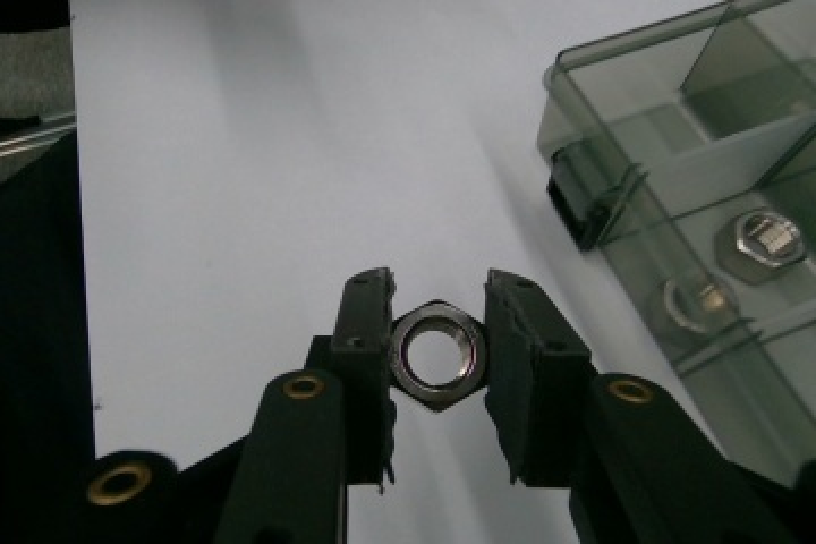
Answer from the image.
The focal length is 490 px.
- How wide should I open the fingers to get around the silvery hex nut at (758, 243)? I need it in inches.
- 1 in wide.
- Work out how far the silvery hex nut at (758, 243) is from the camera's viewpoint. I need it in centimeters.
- The silvery hex nut at (758, 243) sits about 16 cm away.
